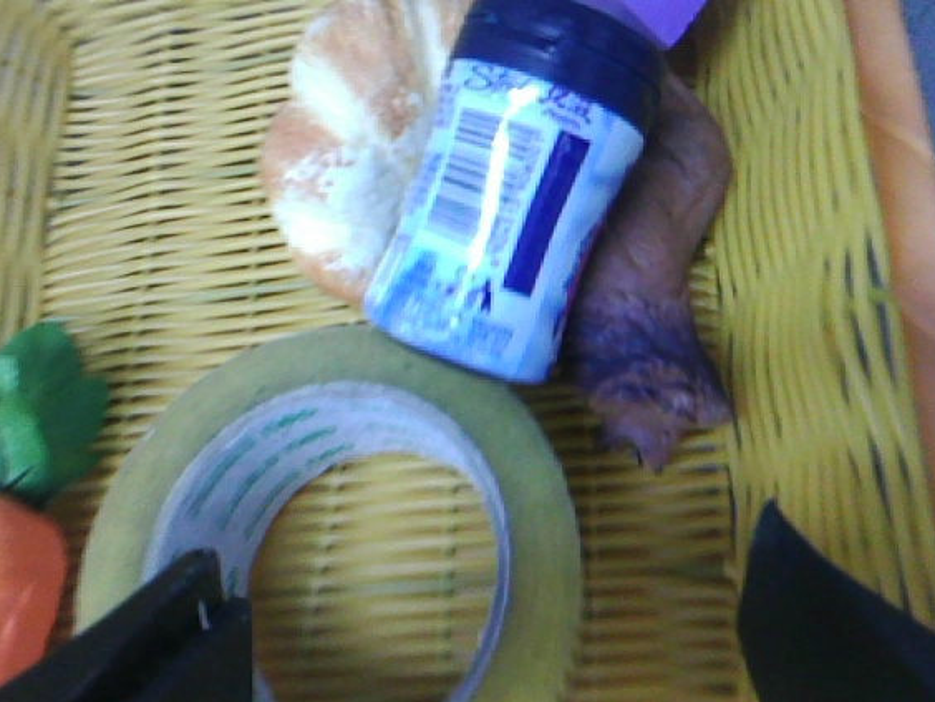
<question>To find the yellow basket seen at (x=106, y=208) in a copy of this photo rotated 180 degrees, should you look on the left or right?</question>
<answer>right</answer>
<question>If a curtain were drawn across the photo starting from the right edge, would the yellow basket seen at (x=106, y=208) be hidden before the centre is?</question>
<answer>no</answer>
